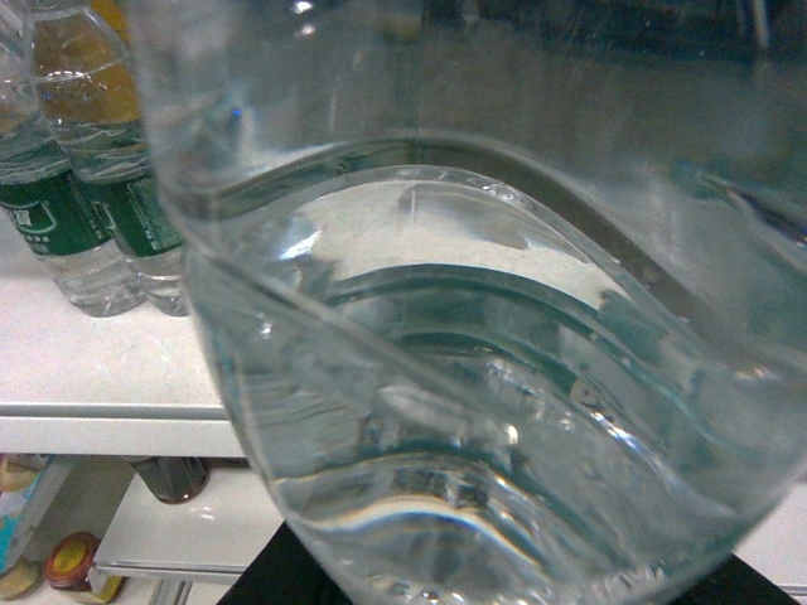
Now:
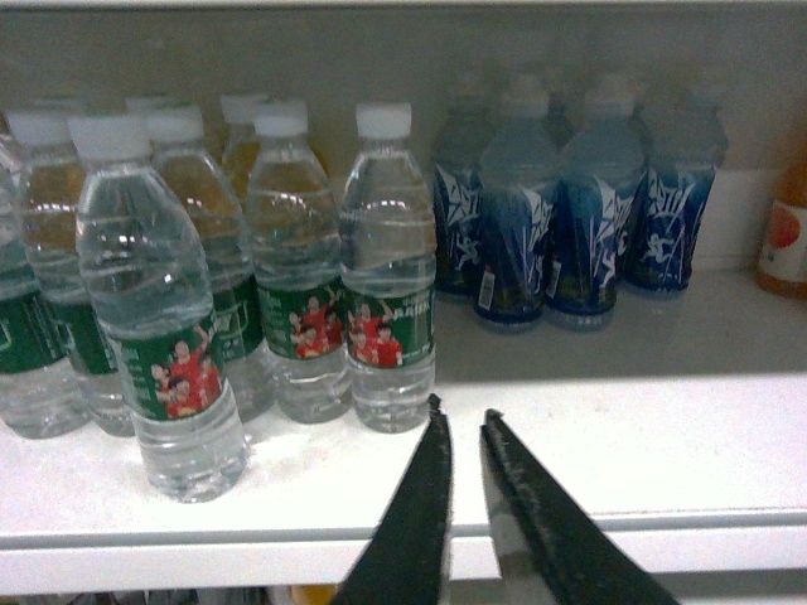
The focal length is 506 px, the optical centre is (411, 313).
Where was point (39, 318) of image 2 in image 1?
[79, 198]
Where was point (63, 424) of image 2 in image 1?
[123, 302]
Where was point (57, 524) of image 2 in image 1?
[124, 397]
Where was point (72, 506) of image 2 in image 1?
[135, 380]
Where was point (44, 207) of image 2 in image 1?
[59, 74]
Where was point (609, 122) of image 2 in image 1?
out of view
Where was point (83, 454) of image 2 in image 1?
[142, 332]
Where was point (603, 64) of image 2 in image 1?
out of view
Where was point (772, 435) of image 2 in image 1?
out of view
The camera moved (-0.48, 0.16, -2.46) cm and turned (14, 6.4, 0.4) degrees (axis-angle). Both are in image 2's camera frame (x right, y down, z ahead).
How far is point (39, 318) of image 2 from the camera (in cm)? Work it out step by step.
Match in image 1: (79, 198)
Lens distortion: small
With the camera's turn undone = (79, 198) rotated by (-14, -6.4, -0.4) degrees = (1, 322)
Disparity in x = 1 − 39 = -38 px
Pixels from centre = 1 − 411 = -410 px
Depth = (focal length × move right − pixels from centre × move ahead) ÷ disparity = (506 × (-0.48) − (-410) × (-2.46)) ÷ (-38) = (-242.88 − 1008.6) ÷ (-38) = -1251.48 ÷ (-38) = 32.9 cm
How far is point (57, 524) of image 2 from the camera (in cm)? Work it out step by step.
Match in image 1: (124, 397)
Lens distortion: small
With the camera's turn undone = (124, 397) rotated by (-14, -6.4, -0.4) degrees = (17, 548)
Disparity in x = 17 − 57 = -40 px
Pixels from centre = 17 − 411 = -394 px
Depth = (focal length × move right − pixels from centre × move ahead) ÷ disparity = (506 × (-0.48) − (-394) × (-2.46)) ÷ (-40) = (-242.88 − 969.24) ÷ (-40) = -1212.12 ÷ (-40) = 30.3 cm
